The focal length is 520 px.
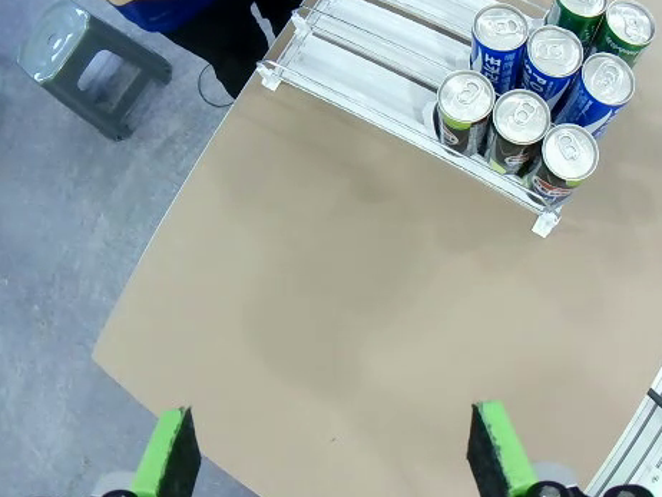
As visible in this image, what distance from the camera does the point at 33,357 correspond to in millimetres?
1636

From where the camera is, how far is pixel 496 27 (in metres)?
0.42

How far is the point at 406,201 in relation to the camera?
55.8 cm

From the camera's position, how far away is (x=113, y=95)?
165.9cm

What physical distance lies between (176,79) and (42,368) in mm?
1135

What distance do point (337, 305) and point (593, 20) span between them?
39.8cm

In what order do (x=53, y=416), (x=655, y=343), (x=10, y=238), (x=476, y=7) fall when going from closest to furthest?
(x=655, y=343) < (x=476, y=7) < (x=53, y=416) < (x=10, y=238)

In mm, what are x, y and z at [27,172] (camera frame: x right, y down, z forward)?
(-1174, -297, 1743)

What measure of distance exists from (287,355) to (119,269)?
48.18 inches

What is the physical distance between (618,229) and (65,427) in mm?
1774

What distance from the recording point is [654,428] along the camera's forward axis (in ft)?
1.90

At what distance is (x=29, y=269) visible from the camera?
1.68 m

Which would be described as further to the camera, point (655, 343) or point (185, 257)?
point (185, 257)

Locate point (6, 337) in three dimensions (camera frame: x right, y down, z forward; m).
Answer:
(-1.240, 0.336, 1.675)

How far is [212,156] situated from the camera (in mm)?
613

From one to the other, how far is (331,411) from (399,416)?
75 mm

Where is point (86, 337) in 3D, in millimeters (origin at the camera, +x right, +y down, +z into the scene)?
(-831, 300, 1599)

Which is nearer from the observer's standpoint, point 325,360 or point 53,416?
point 325,360

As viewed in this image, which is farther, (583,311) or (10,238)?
(10,238)

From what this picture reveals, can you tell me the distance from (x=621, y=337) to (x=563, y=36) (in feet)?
1.05

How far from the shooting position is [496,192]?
21.23 inches

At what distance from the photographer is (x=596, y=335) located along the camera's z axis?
1.639ft

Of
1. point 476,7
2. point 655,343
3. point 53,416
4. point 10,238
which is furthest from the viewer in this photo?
point 10,238
